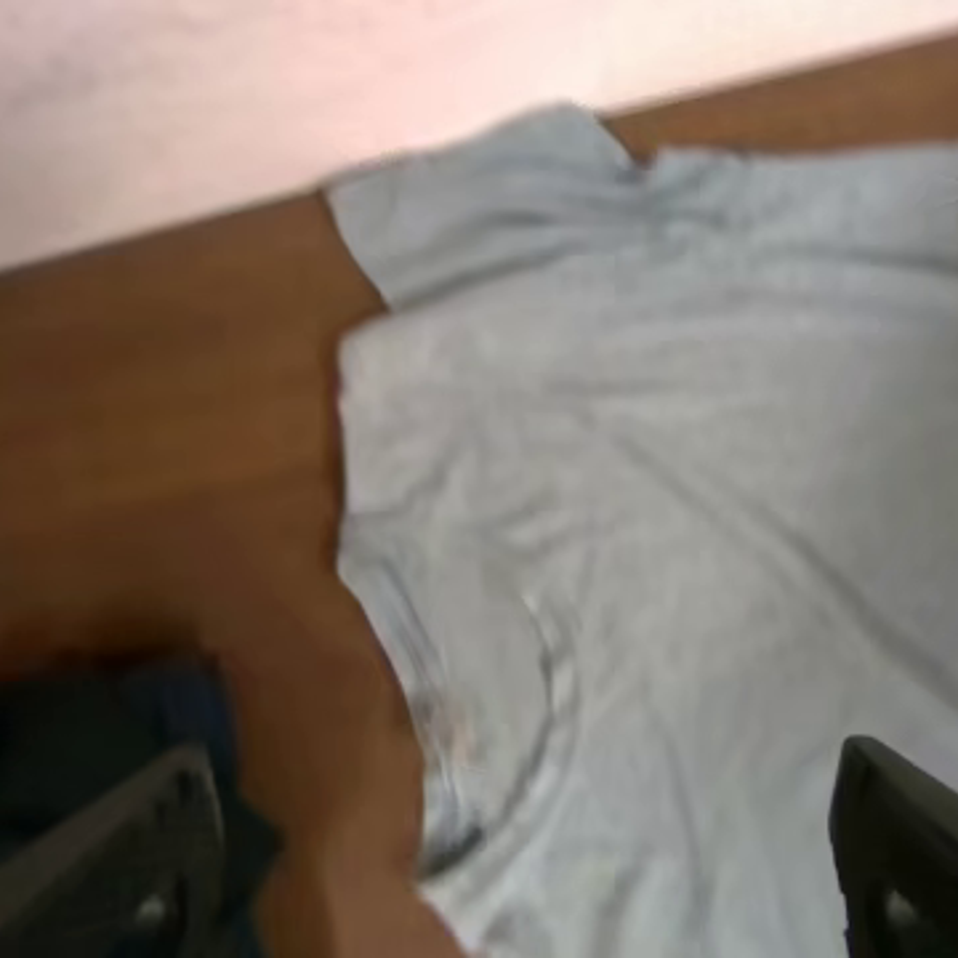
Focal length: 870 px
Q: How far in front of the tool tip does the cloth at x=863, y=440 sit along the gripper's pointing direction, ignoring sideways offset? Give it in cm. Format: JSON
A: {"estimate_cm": 32.2}
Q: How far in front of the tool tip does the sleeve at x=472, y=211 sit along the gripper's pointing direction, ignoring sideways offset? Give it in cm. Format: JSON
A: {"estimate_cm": 40.9}
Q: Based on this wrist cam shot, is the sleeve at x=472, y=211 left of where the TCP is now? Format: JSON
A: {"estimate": true}
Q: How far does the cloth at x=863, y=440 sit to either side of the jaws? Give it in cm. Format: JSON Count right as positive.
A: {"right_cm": 16.3}
